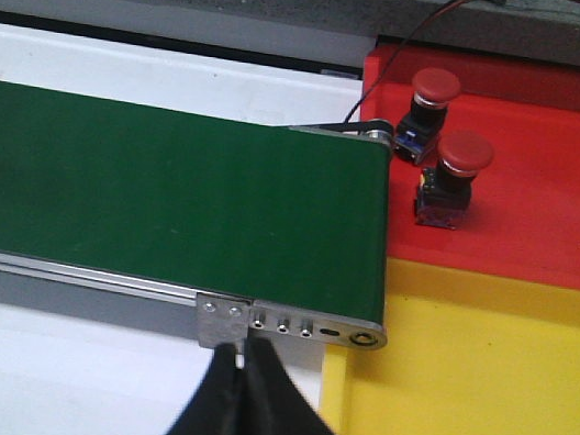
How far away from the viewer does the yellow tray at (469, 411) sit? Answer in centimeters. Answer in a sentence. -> It's about 35.3 cm away.
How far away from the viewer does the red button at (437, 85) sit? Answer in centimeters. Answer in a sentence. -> It's about 42.9 cm away.
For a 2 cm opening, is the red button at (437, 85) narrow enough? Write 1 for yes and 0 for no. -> 0
